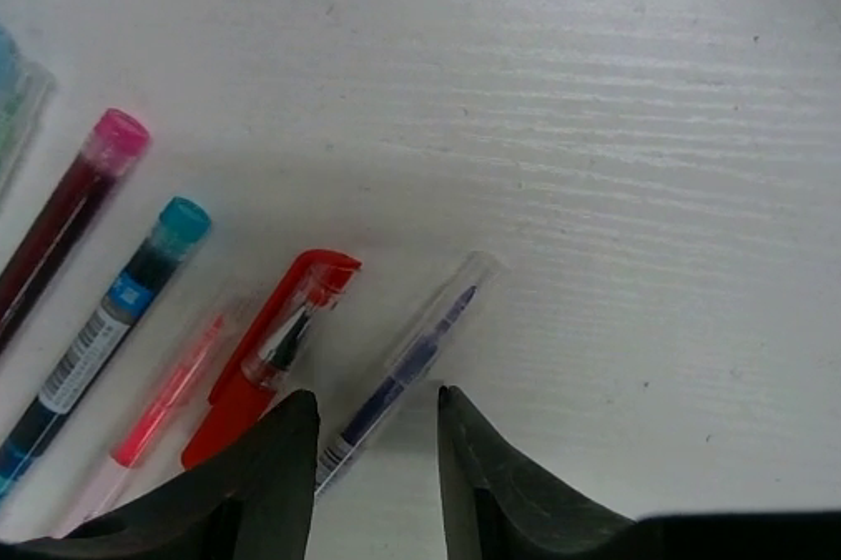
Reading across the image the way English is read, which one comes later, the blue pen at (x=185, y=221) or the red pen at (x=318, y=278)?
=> the red pen
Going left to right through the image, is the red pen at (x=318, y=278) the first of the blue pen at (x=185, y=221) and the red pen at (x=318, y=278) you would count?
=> no
